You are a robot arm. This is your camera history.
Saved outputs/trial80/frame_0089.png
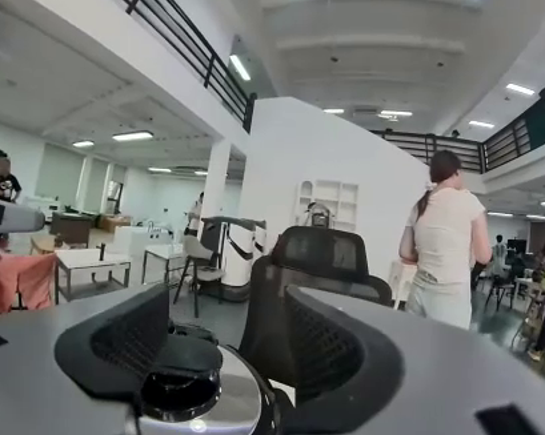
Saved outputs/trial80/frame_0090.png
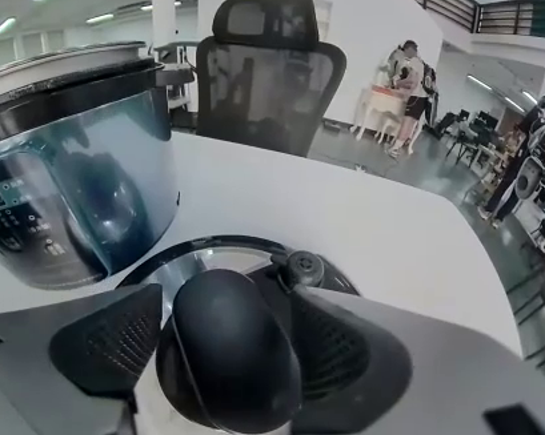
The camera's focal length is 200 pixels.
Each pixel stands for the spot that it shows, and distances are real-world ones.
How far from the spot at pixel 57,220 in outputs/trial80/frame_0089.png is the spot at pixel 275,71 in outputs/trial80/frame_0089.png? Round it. 6.7 metres
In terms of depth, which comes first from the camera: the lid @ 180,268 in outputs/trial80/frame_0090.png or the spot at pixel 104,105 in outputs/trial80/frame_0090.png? the spot at pixel 104,105 in outputs/trial80/frame_0090.png
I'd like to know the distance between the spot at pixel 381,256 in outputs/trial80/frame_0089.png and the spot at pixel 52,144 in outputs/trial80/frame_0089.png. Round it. 8.1 metres
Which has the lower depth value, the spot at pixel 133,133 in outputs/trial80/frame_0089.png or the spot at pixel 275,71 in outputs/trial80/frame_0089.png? the spot at pixel 133,133 in outputs/trial80/frame_0089.png
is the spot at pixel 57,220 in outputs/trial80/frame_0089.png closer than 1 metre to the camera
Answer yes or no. no
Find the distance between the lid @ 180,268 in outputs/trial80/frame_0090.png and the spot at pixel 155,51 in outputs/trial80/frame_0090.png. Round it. 2.7 metres
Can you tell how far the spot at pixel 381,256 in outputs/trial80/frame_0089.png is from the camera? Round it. 3.2 metres
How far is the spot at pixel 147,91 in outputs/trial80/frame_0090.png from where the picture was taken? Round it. 0.1 metres
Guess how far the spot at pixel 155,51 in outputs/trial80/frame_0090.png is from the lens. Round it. 1.6 metres
